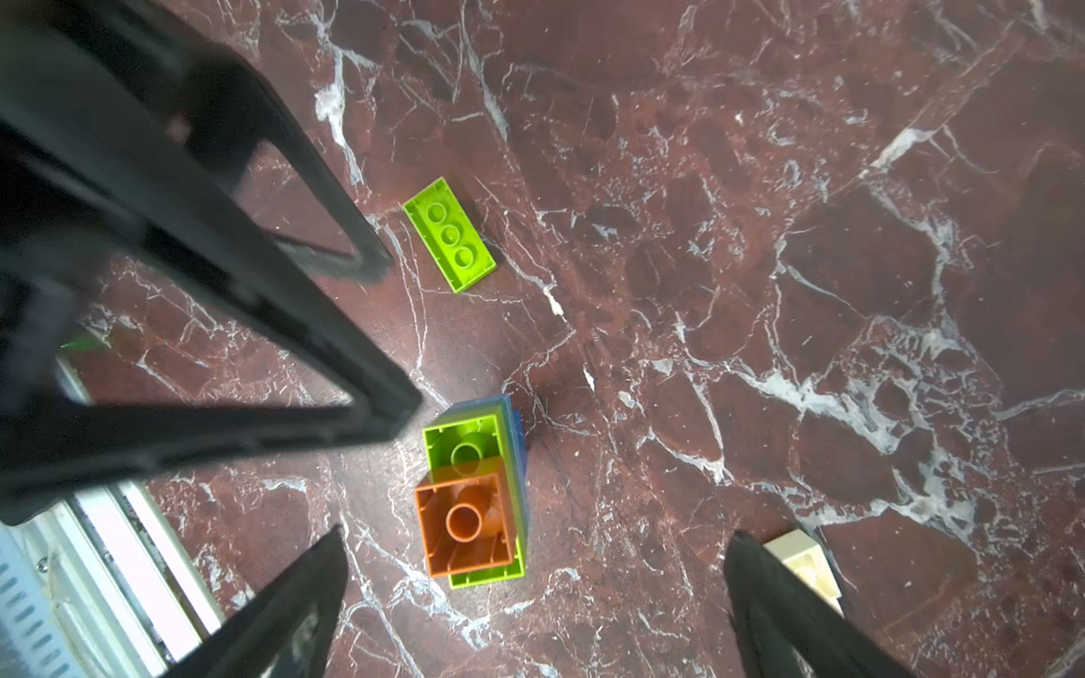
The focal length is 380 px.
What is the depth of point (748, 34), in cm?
25.2
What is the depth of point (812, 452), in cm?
25.1
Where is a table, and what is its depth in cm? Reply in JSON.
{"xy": [763, 235], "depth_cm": 25.2}
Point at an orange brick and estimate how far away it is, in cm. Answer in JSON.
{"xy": [464, 522], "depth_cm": 14.3}
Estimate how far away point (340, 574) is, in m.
0.093
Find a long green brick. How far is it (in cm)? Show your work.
Position in the image: (448, 244)
Endpoints: (421, 190), (477, 281)
Span in pixels = sqrt((477 - 421)^2 + (281 - 190)^2) = 107 px
True span ≈ 6.6 cm
Distance = focal length * true span / span in pixels = 380 * 6.6 / 107 = 23.4 cm
